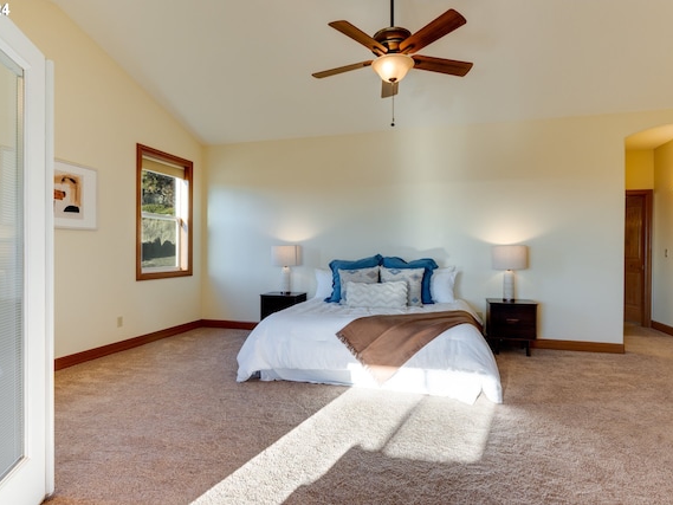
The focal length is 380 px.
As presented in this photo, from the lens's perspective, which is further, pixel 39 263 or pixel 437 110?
pixel 437 110

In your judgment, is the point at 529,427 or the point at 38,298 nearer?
the point at 38,298

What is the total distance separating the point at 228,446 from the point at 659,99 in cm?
511

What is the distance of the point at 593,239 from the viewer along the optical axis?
4.29 m

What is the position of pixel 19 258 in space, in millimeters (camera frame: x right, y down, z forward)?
(-1295, 23, 1548)

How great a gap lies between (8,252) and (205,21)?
2.94 metres

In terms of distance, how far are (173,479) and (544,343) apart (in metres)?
4.09

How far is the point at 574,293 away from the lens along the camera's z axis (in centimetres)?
434

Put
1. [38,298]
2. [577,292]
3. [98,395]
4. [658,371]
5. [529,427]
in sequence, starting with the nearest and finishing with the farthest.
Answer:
1. [38,298]
2. [529,427]
3. [98,395]
4. [658,371]
5. [577,292]

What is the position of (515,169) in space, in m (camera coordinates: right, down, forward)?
(2.10, -0.98, 4.50)

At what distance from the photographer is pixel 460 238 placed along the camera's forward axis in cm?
464

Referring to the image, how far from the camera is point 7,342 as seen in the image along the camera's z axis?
4.95 ft

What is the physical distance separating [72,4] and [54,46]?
437 millimetres

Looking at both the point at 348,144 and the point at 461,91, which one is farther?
the point at 348,144

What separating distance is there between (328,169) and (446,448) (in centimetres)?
378

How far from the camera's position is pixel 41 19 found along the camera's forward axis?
11.2 feet

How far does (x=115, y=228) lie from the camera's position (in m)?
4.20

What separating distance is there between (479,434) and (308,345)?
55.9 inches

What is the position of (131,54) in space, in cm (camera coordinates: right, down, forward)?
(-218, -210, 404)

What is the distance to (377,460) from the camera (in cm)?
202

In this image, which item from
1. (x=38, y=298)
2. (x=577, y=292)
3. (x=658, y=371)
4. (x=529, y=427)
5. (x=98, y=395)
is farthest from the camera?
(x=577, y=292)

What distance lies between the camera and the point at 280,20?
3.44 meters

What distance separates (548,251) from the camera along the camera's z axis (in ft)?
14.5
